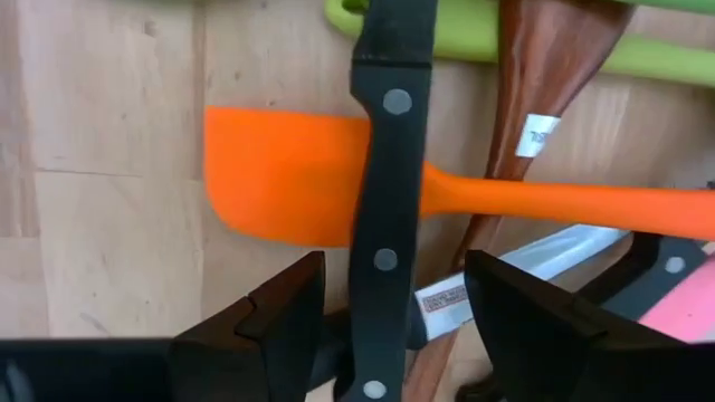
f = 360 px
To center on the wooden handle near column 536, row 67, the arm must translate right.
To center on the orange spatula near column 279, row 173, the arm must translate left.
With respect to the gripper tips, the lateral displacement of the black-handled knife near column 384, row 133 is 4 millimetres left.
In the gripper's frame, the black-handled knife near column 384, row 133's up/down displacement from the approach line is 41 millimetres up.
From the wrist cam's viewpoint, getting the tool on the wooden handle near column 536, row 67 means going up.
